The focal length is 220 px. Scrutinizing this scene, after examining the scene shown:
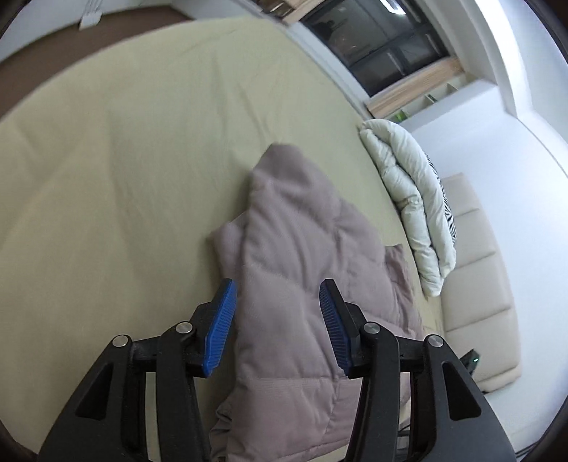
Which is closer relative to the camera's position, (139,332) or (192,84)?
(139,332)

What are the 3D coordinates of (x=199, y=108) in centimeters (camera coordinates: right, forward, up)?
(-12.1, 27.1, 17.6)

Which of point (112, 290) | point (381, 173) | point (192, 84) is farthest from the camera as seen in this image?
point (381, 173)

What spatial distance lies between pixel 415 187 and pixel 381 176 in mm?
185

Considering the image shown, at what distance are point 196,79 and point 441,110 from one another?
9.424 ft

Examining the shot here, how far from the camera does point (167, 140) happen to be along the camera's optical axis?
0.697 feet

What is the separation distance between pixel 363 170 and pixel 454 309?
1489 mm

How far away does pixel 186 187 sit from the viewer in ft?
0.689

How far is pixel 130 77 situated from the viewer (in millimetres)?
194

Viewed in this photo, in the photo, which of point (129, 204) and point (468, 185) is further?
point (468, 185)

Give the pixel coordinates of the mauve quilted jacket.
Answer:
(305, 284)

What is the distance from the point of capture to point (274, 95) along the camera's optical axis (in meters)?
0.459

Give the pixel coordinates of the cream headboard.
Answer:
(476, 284)

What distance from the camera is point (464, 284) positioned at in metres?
1.342

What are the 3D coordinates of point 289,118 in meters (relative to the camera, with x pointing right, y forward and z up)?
(0.012, 0.463, 0.256)

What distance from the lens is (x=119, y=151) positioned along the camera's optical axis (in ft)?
0.541

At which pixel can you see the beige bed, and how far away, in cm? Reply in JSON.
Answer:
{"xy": [121, 176], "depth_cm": 15.9}

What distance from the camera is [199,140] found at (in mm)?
248

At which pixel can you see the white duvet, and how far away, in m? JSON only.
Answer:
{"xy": [410, 197], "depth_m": 0.928}

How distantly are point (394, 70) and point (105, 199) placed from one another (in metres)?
3.659

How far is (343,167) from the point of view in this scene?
1.958 ft
